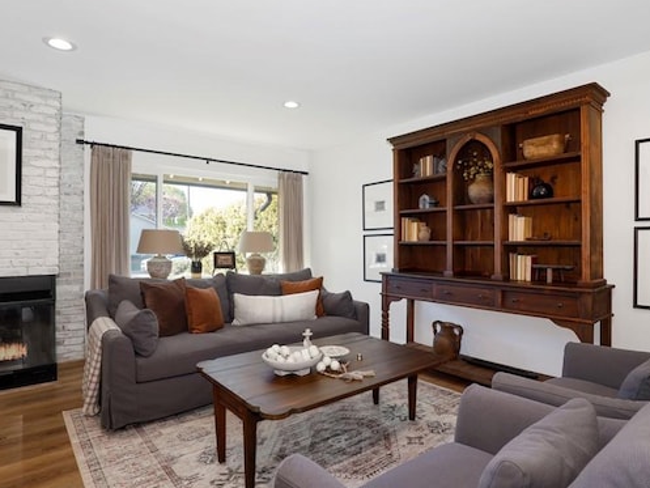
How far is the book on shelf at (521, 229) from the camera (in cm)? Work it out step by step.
Opposite edges: (519, 214), (519, 241)
Physical size ≈ 22.1 cm
Apparent size = 241 - 214 = 27 px
Focal length ≈ 400 px
Distance from the camera = focal length * physical size / apparent size = 400 * 22.1 / 27 = 327.4 cm
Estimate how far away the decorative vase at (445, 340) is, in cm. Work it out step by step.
Opposite edges: (448, 321), (448, 359)
Physical size ≈ 35.3 cm
Apparent size = 359 - 321 = 38 px
Distance from the camera = focal length * physical size / apparent size = 400 * 35.3 / 38 = 371.6 cm
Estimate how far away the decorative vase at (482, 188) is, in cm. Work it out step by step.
Opposite edges: (480, 173), (480, 204)
Physical size ≈ 27.0 cm
Apparent size = 204 - 173 = 31 px
Distance from the camera = focal length * physical size / apparent size = 400 * 27.0 / 31 = 348.4 cm
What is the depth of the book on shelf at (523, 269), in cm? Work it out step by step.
Opposite edges: (521, 253), (521, 282)
Physical size ≈ 22.9 cm
Apparent size = 282 - 253 = 29 px
Distance from the camera = focal length * physical size / apparent size = 400 * 22.9 / 29 = 315.9 cm
